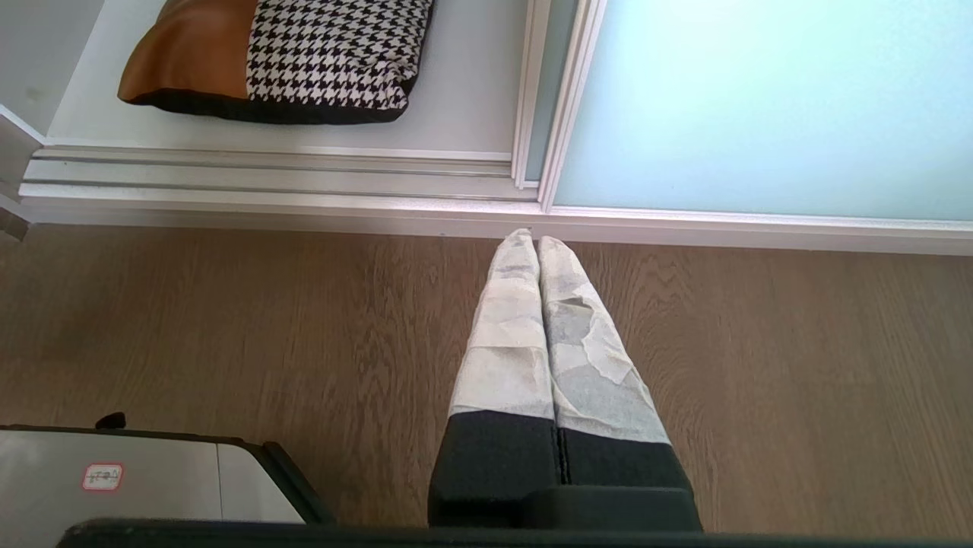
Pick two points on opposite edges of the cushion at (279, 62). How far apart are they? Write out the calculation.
Physical size ≈ 40.0 cm
Edge pixels: (128, 62), (419, 62)
Apparent size = 419 − 128 = 291 px
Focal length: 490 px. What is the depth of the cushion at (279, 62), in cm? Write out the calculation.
Distance from the camera = focal length × physical size / apparent size = 490 × 40.0 / 291 = 67.4 cm
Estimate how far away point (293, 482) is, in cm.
44.9
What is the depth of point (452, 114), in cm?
78.8
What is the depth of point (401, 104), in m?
0.666
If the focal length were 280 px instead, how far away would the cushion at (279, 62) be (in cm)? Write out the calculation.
Distance from the camera = focal length × physical size / apparent size = 280 × 40.0 / 291 = 38.5 cm
